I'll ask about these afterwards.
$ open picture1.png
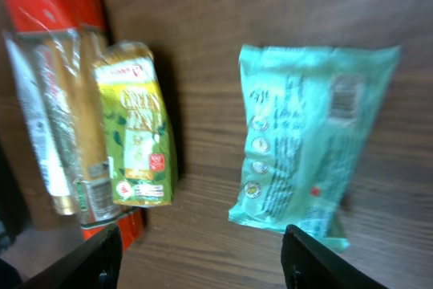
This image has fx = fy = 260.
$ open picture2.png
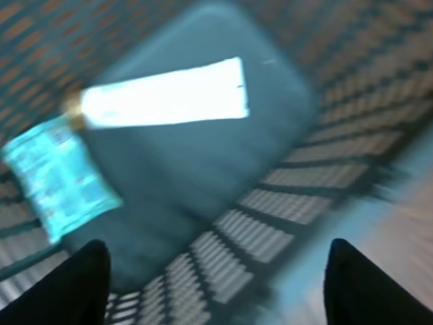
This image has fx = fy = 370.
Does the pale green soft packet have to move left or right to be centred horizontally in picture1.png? left
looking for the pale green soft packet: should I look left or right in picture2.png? left
